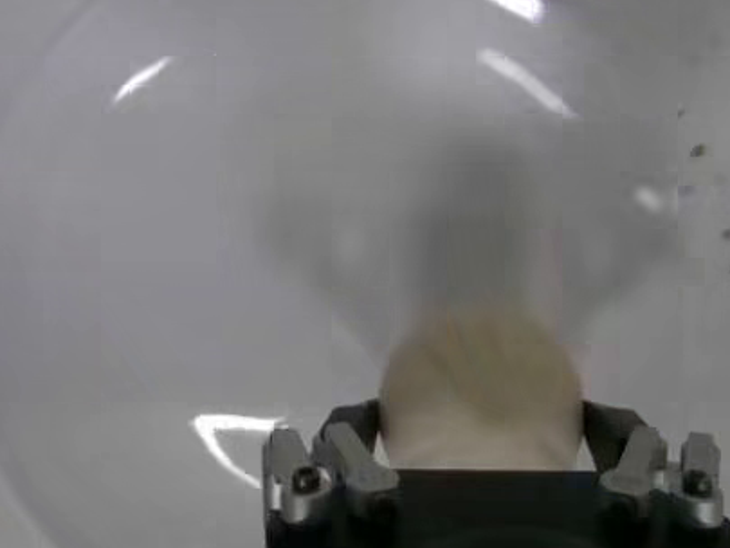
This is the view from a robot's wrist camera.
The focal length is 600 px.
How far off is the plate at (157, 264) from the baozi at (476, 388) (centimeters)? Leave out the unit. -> 15.6
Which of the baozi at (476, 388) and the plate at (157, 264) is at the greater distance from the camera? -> plate
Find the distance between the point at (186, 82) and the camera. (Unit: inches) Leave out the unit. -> 11.0
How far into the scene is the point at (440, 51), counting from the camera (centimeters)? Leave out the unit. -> 28.0
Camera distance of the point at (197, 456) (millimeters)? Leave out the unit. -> 284
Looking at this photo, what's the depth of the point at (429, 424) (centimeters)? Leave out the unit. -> 21.8
